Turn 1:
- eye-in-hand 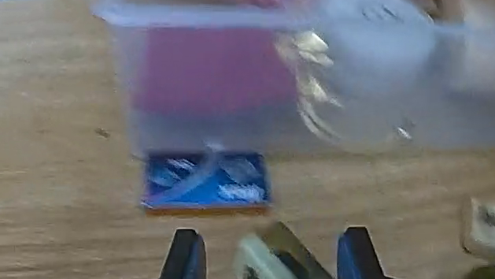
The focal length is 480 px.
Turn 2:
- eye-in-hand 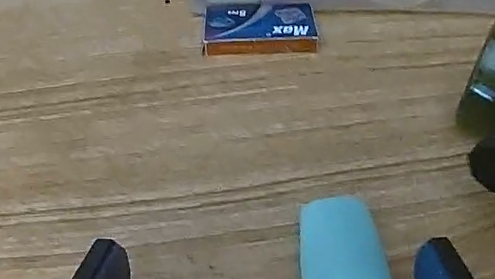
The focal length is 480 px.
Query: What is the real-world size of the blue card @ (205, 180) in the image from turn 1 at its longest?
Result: 49 mm
